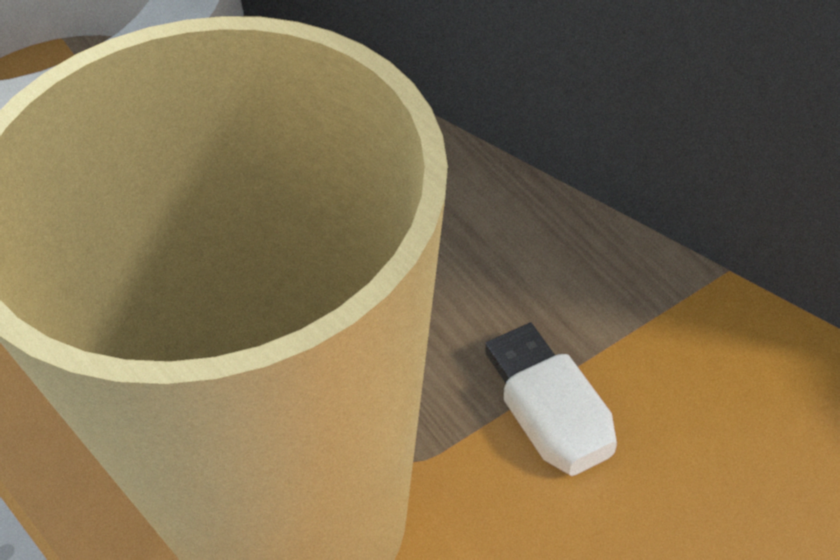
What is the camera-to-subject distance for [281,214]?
7.39 inches

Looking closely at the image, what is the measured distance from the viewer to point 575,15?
23.7cm

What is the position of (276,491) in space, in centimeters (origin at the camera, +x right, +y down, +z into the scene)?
(-2.0, 3.0, 15.3)

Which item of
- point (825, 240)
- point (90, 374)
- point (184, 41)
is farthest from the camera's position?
point (825, 240)

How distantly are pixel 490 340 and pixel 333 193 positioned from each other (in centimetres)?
7.2

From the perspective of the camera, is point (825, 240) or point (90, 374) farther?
point (825, 240)

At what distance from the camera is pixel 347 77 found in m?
0.160

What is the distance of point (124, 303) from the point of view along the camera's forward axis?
0.184 m

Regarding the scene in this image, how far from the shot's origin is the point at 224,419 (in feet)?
0.431

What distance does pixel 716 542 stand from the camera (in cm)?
21.6

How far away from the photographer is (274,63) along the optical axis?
0.540ft

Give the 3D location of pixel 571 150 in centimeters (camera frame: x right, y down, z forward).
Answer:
(3.8, -3.2, 26.8)

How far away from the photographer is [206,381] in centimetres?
12.3

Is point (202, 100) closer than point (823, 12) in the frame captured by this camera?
Yes

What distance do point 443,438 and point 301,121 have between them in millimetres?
89

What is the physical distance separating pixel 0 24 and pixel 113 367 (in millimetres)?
221

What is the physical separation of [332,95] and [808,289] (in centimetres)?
13.4
